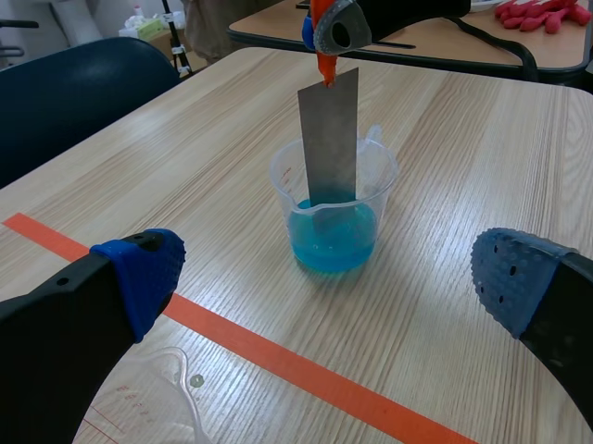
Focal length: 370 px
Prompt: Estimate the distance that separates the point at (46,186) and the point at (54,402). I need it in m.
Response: 0.457 meters

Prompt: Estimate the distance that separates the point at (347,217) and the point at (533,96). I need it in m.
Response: 0.412 meters

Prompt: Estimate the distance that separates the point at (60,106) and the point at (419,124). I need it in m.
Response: 0.524 meters

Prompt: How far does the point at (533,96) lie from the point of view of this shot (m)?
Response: 0.495 meters

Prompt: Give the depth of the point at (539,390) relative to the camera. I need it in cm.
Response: 22.7 centimeters

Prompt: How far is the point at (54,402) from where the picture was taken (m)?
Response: 0.068 meters

